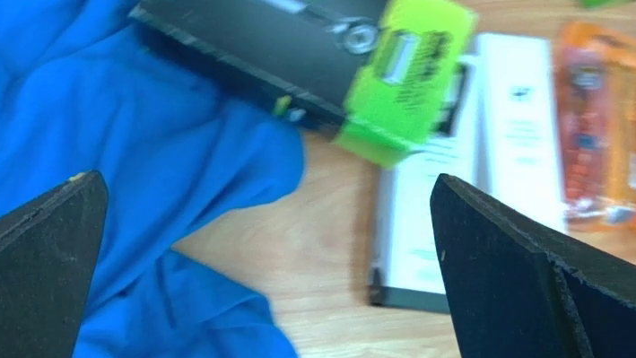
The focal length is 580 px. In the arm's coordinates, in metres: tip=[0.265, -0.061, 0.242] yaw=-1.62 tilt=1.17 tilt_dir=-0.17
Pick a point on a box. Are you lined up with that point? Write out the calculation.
Box: at (332, 41)
Spot straight below the gripper: (177, 236)
Offset right in the image ~ 0.080 m
Offset up in the image ~ 0.111 m
Image right, in the arm's axes = (cos(yaw), sin(yaw)) = (cos(-1.62), sin(-1.62)) = (-0.049, -0.999)
Image up, in the arm's axes = (-sin(yaw), cos(yaw)) = (0.999, -0.049)
Move = offset right * image right + offset up * image up = 0.080 * (-0.049, -0.999) + 0.111 * (0.999, -0.049) = (0.107, -0.085) m
New position = tip + move = (0.265, -0.061) + (0.107, -0.085) = (0.372, -0.146) m
Distance to move = sqrt(0.107**2 + (-0.085)**2) = 0.137 m
Lined up (within 0.02 m)? 0.137 >= 0.02, so no
